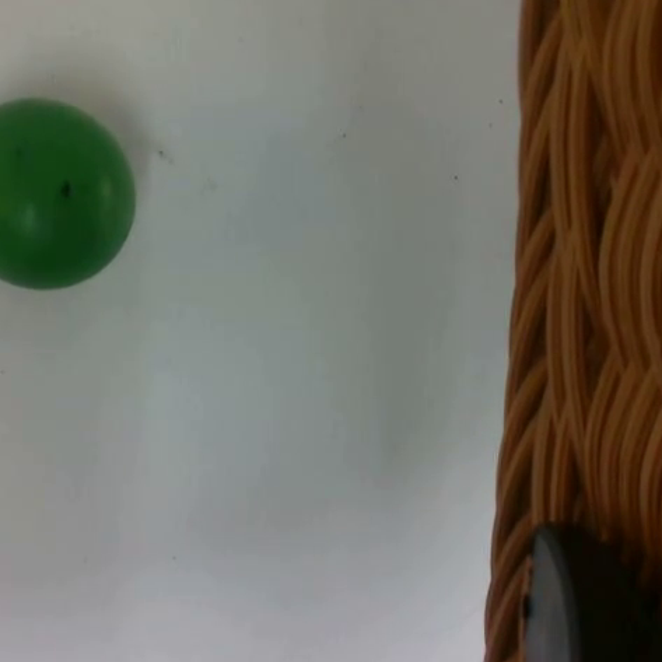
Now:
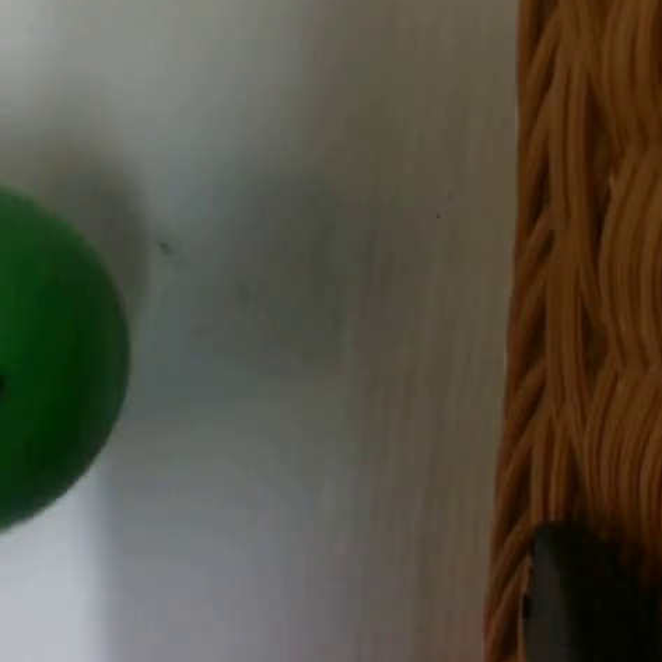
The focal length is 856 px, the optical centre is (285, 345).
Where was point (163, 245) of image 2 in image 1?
[160, 151]
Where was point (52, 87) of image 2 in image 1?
[91, 56]
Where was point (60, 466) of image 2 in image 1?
[99, 250]
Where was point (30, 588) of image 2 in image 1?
[88, 359]
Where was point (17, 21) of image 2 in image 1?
[70, 19]
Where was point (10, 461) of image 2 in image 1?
[73, 240]
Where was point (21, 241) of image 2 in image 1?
[75, 128]
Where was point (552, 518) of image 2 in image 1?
on the gripper
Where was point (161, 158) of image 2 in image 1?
[157, 98]
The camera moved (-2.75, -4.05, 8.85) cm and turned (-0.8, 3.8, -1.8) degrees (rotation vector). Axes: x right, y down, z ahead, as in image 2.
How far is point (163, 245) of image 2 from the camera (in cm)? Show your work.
Same point in image 1: (160, 151)
Lens distortion: small
Without the rotation = (160, 151) rotated by (0.8, -3.8, 1.8) degrees = (107, 131)
Parallax in y = 131 - 245 = -114 px
Pixels from centre = 131 - 345 = -214 px
Depth = (focal length * move down - pixels from centre * move ahead) / parallax = (856 * (-4.05) - (-214) * 8.85) / (-114) = (-3466.8 - (-1893.9)) / (-114) = -1572.9 / (-114) = 13.8 cm
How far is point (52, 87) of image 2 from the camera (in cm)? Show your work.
Same point in image 1: (91, 56)
Lens distortion: small
Without the rotation = (91, 56) rotated by (0.8, -3.8, 1.8) degrees = (39, 31)
Parallax in y = 31 - 87 = -56 px
Pixels from centre = 31 - 345 = -314 px
Depth = (focal length * move down - pixels from centre * move ahead) / parallax = (856 * (-4.05) - (-314) * 8.85) / (-56) = (-3466.8 - (-2778.9)) / (-56) = -687.9 / (-56) = 12.3 cm
